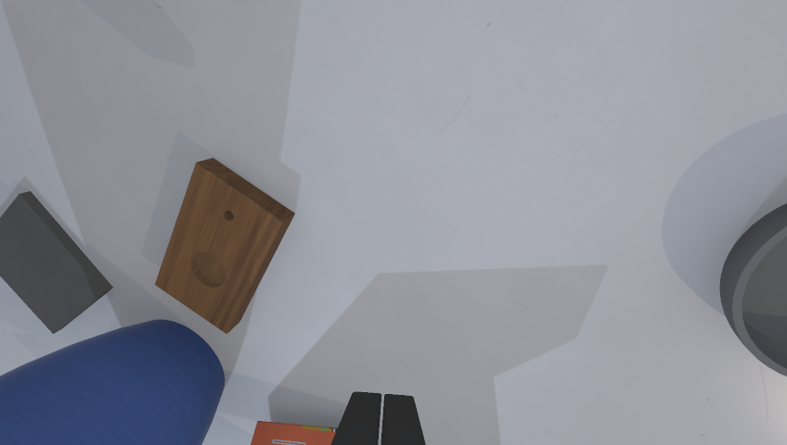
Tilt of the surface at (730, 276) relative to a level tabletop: 85°
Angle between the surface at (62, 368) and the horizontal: 82°
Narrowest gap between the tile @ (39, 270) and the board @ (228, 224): 4.3 centimetres
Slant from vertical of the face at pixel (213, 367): 21°
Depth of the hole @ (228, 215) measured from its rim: 0.5 centimetres
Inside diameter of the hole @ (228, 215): 0.5 centimetres
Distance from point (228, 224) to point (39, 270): 13.8 centimetres
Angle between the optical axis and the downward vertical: 25°
